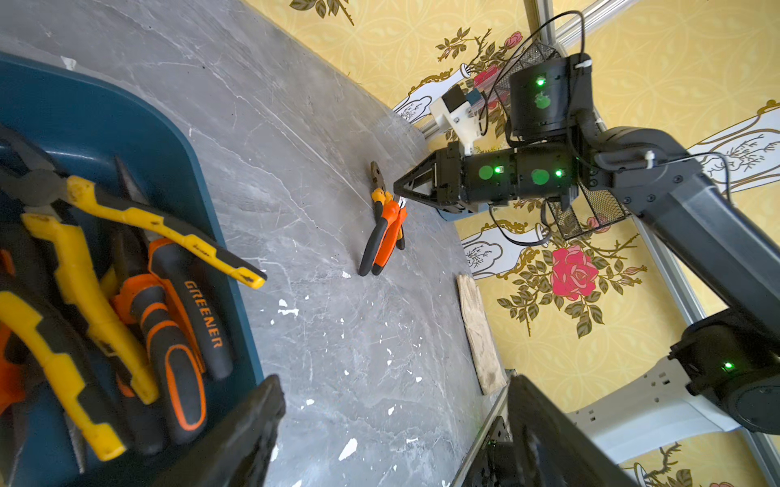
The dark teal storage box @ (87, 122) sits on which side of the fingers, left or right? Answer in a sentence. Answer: Pretty sure it's left.
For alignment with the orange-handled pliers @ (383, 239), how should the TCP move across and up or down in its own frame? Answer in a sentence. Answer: The alignment correction needed for the orange-handled pliers @ (383, 239) in the gripper's frame is 1.3 centimetres left and 10.1 centimetres down.
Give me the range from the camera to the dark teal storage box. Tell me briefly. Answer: 18.3 centimetres, roughly.
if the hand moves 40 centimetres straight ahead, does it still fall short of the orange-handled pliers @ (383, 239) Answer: no
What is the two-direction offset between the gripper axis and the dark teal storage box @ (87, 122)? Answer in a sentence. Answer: Move the gripper 20.5 centimetres left and 6.9 centimetres up.
